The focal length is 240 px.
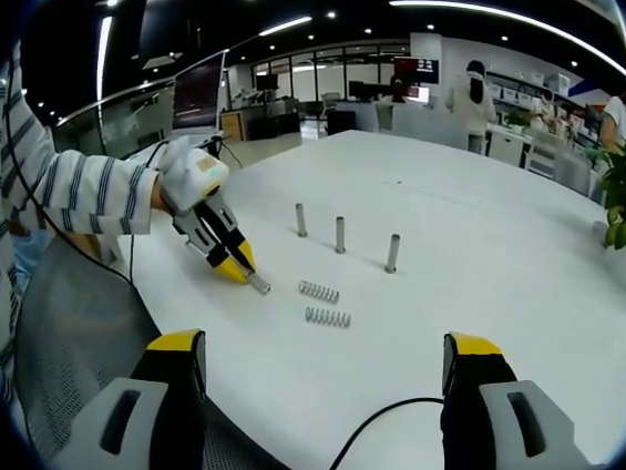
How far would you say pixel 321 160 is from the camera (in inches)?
29.72

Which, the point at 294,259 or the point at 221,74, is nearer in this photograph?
the point at 294,259

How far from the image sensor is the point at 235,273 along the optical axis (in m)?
0.299

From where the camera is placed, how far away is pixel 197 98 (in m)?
0.560

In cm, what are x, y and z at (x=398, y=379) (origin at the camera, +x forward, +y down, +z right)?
(18.8, 14.3, 8.3)

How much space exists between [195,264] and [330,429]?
31.6cm

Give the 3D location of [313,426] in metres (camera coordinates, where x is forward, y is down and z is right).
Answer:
(0.158, 0.171, -0.002)

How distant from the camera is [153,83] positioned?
403.4cm

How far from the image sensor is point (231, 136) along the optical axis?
4558mm

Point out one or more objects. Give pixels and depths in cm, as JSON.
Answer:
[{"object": "springs", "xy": [327, 316], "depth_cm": 25.5}]

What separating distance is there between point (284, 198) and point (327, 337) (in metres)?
0.356

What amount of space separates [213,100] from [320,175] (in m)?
0.375

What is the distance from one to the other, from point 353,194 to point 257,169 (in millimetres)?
367

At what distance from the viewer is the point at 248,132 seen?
4.455m

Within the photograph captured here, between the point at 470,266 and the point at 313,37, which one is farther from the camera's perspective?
the point at 313,37

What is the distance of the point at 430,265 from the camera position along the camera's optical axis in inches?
12.47

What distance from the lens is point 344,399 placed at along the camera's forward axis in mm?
179

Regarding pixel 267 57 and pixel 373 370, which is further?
pixel 267 57
